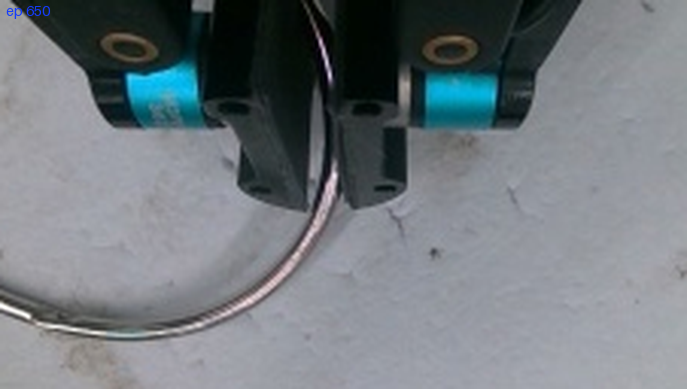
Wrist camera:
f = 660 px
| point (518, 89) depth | 3.2 inches. |
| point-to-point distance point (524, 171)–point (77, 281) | 3.2 inches. |
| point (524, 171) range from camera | 4.4 inches. |
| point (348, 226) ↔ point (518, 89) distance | 1.8 inches. |
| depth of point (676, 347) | 4.7 inches. |
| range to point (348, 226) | 4.6 inches. |
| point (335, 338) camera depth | 4.8 inches. |
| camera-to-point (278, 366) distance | 4.9 inches. |
